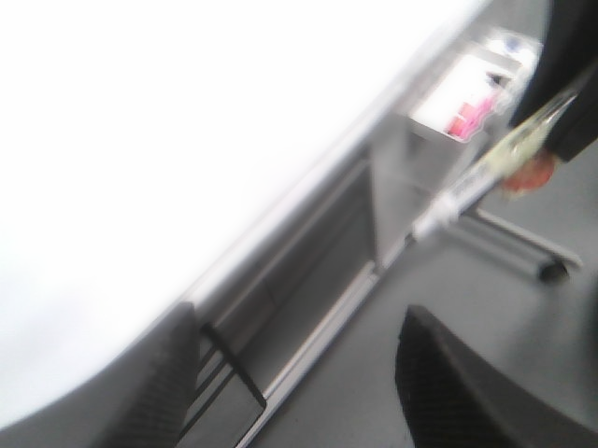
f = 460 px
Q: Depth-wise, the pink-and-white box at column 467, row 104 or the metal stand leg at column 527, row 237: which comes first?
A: Between the pink-and-white box at column 467, row 104 and the metal stand leg at column 527, row 237, the lens is nearest to the pink-and-white box.
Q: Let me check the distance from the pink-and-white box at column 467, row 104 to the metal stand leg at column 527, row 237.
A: The vector from the pink-and-white box at column 467, row 104 to the metal stand leg at column 527, row 237 has a length of 0.708 metres.
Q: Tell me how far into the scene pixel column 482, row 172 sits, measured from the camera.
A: In this image, the depth of pixel column 482, row 172 is roughly 0.213 metres.
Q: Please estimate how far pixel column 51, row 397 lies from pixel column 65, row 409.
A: The 3D distance between pixel column 51, row 397 and pixel column 65, row 409 comes to 0.319 metres.
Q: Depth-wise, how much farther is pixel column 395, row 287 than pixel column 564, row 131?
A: Depth-wise, pixel column 395, row 287 exceeds pixel column 564, row 131 by 1.049 metres.
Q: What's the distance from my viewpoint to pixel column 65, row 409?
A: From the viewpoint of this photo, pixel column 65, row 409 is 0.067 metres away.
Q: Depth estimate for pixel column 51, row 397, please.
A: Measured from the camera, pixel column 51, row 397 is 0.331 metres away.
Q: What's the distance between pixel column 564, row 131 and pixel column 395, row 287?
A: Measured point to point, pixel column 564, row 131 and pixel column 395, row 287 are 1.089 metres apart.
